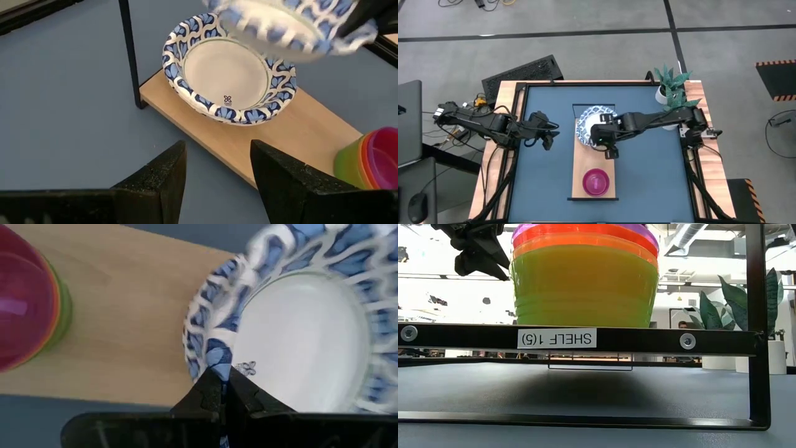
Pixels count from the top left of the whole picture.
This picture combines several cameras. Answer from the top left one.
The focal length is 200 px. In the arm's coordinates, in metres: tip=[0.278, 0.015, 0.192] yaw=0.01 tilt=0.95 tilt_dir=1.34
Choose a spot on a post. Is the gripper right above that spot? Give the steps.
Post: at (129, 50)
Spot straight below the gripper: (163, 201)
Offset right in the picture ≈ -0.070 m
Offset up in the picture ≈ 0.131 m
Picture right, in the arm's axes = (cos(yaw), sin(yaw)) = (cos(0.01), sin(0.01)) = (1.000, 0.010)
Picture up, in the arm's axes = (-sin(yaw), cos(yaw)) = (-0.010, 1.000)
Move = offset right × picture right + offset up × picture up = -0.070 × (1.000, 0.010) + 0.131 × (-0.010, 1.000) = (-0.071, 0.130) m
Goal = tip + move = (0.278, 0.015) + (-0.071, 0.130) = (0.207, 0.145) m
Distance to move = √((-0.071)² + 0.130²) = 0.148 m
Lined up (within 0.02 m)? 0.148 ≥ 0.02, so no
